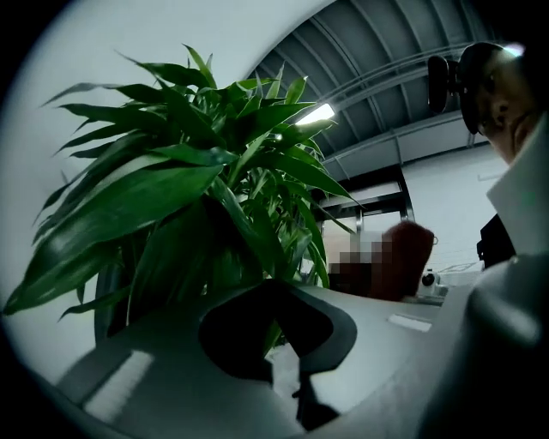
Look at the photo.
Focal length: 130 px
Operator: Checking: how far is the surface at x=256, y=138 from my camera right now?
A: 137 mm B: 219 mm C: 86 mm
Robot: B: 219 mm
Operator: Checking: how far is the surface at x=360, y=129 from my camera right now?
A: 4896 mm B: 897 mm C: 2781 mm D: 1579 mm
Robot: D: 1579 mm
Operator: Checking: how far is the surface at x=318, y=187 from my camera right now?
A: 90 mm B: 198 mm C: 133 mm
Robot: B: 198 mm
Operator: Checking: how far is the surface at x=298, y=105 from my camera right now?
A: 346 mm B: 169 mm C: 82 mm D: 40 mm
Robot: B: 169 mm
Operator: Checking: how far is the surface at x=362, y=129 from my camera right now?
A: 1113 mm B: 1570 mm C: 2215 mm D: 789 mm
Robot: B: 1570 mm
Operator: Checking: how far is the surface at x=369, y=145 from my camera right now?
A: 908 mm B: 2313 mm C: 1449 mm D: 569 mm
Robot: C: 1449 mm
